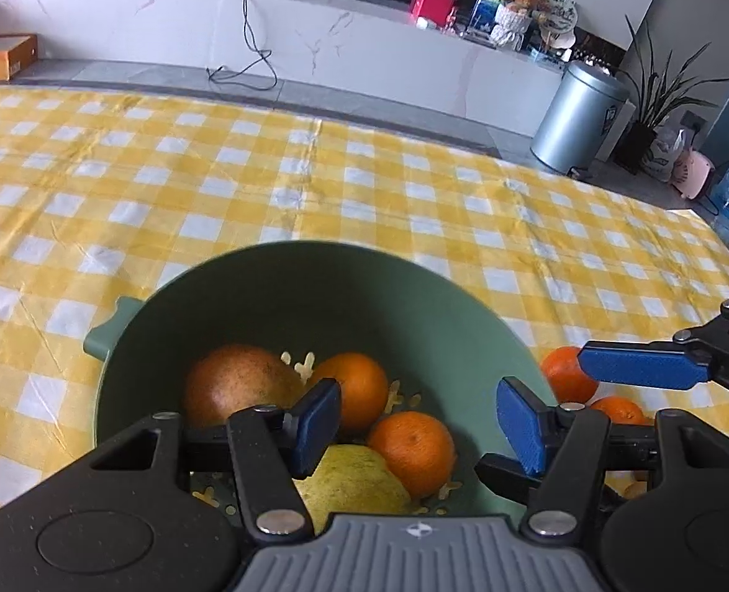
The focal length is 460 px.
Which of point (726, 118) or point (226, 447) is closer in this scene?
point (226, 447)

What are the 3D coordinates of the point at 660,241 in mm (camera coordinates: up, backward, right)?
(71, -528, 394)

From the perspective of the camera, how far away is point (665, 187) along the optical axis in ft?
6.086

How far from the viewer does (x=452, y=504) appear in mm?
229

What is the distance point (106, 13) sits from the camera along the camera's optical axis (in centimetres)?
126.8

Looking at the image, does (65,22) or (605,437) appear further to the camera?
(65,22)

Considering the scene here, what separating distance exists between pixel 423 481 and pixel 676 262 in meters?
0.491

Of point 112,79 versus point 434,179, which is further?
point 112,79

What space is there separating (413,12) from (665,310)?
1.603 metres

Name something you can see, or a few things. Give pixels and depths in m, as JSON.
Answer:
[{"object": "brownish fruit", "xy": [236, 381], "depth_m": 0.191}, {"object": "steel bin", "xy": [581, 124], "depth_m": 1.434}, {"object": "yellow fruit", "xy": [348, 484], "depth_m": 0.174}, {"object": "green bowl", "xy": [317, 285], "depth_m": 0.247}]

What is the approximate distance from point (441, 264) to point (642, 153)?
1956 millimetres

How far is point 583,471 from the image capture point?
0.071m

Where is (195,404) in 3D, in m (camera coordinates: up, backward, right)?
(-0.047, -0.188, -0.074)

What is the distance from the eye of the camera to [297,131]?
0.476 meters

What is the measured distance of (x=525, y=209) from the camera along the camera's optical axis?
47.6 centimetres

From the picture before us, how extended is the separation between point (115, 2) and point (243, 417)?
1806 mm

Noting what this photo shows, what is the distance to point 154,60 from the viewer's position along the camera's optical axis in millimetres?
1425

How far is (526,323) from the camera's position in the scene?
35.5 centimetres
